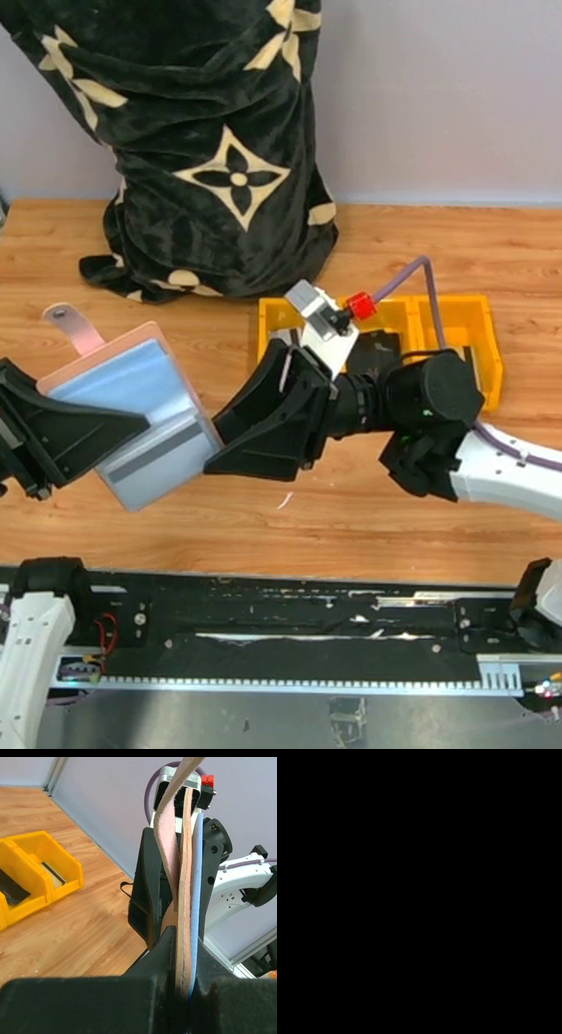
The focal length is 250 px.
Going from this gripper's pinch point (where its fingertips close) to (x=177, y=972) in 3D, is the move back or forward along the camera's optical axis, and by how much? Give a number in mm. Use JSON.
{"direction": "back", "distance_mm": 63}

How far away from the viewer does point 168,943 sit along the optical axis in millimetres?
110

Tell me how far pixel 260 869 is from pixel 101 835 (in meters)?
0.731

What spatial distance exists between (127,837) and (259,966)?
2.186m

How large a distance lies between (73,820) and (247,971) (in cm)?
96.3

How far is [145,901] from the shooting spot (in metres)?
0.252

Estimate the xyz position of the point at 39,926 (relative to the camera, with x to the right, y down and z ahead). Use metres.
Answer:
(-0.228, 0.073, 0.634)

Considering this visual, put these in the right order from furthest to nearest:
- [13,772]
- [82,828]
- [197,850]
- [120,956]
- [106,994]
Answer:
[82,828], [13,772], [120,956], [197,850], [106,994]

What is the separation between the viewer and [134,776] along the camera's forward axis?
0.899 metres

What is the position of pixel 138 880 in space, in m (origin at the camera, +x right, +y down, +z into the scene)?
(0.001, -0.015, 0.256)

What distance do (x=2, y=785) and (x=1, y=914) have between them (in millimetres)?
571

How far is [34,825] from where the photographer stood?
2.824 ft

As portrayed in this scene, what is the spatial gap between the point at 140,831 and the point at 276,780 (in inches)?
19.58

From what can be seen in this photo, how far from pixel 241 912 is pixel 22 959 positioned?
2.260ft

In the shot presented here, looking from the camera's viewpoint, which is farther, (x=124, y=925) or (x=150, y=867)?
(x=124, y=925)

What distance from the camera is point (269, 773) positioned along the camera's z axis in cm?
67.9

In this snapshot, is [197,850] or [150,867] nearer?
[197,850]

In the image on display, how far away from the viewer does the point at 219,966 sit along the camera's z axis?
0.271 ft

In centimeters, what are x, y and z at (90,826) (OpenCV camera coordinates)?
(-18.9, -28.0, 106.7)

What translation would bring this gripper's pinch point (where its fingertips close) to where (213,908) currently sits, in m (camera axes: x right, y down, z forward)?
(0.155, 0.011, 0.437)

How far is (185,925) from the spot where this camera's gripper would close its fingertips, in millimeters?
56

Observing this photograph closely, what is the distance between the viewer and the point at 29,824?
85.3 centimetres

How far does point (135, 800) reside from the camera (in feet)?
3.049

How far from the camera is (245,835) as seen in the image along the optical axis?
77.3 centimetres

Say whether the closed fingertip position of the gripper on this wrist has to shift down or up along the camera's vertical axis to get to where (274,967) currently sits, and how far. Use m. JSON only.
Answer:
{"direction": "down", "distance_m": 0.657}

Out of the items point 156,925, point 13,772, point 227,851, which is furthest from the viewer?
point 13,772

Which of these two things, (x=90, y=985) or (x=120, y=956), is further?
(x=120, y=956)
